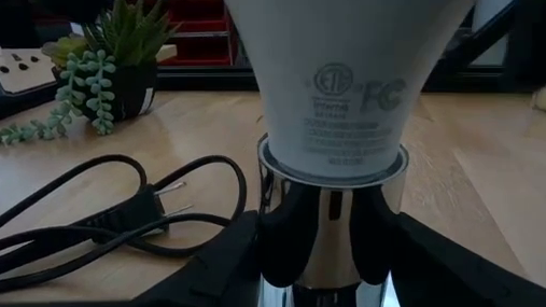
Operator: What depth does the camera see the spot at <428, 24> at?
a: 1.7 inches
b: 3.5 inches
c: 2.5 inches
Robot: c
Operator: Estimate the camera's range to the spot at <447, 204>.
a: 7.5 inches
b: 4.1 inches
c: 2.3 inches
Robot: a
Operator: From this vantage point, how far off is the spot at <83, 297>?
a: 0.6 inches
b: 2.7 inches
c: 5.8 inches
d: 1.3 inches
Robot: c
Operator: Depth order question: does the spot at <282, 29> come after the spot at <269, 158> going away from the camera?
a: No
b: Yes
Robot: a
Operator: What distance is the spot at <269, 47> from the camera at?
a: 5.4 inches
b: 2.7 inches
Robot: b
Operator: Need depth of the spot at <441, 255> from the camera.
a: 2.8 inches
b: 1.4 inches
Robot: a
Operator: From the spot at <447, 204>, how far is the spot at <282, 29>?
a: 1.8 inches
b: 12.3 inches
c: 6.5 inches
d: 3.5 inches
Robot: c
